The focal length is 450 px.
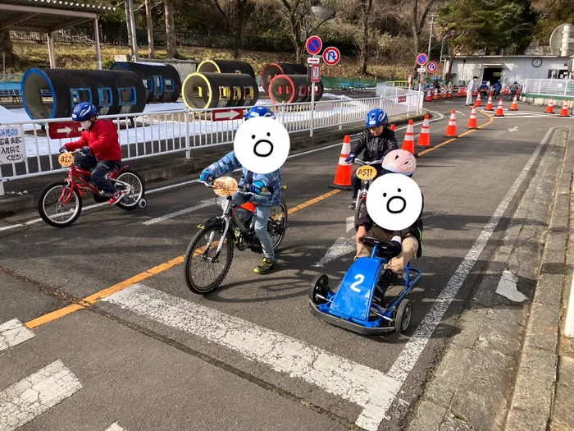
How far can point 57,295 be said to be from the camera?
421 cm

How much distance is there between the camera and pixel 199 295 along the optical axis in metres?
4.29

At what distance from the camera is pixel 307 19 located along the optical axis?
44.5m

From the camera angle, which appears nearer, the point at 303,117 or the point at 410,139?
the point at 410,139

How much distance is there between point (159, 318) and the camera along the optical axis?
382 centimetres

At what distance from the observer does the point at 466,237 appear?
6043 millimetres

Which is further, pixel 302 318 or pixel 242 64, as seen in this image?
pixel 242 64

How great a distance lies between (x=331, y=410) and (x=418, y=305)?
1746 millimetres

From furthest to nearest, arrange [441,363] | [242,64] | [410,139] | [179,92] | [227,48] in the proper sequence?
1. [227,48]
2. [242,64]
3. [179,92]
4. [410,139]
5. [441,363]

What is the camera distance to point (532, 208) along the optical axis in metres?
7.39

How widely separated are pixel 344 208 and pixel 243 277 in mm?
3100

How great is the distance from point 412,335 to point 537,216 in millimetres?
4493

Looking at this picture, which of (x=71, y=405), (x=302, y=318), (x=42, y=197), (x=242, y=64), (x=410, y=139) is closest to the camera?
(x=71, y=405)

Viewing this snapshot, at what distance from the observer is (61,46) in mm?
39344

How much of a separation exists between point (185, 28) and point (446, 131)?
45.0 meters

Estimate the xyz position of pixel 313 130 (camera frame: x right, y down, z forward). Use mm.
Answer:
(913, -2894, 15344)

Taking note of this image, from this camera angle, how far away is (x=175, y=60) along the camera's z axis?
28500 millimetres

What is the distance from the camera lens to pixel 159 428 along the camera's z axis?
104 inches

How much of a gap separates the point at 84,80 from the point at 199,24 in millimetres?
44200

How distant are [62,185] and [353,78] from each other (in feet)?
142

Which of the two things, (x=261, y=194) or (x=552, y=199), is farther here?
(x=552, y=199)

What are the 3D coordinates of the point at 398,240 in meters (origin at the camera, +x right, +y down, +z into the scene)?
(0.97, 0.22, 3.87)

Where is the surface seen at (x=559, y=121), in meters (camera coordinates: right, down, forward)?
(13.30, -4.60, 21.84)
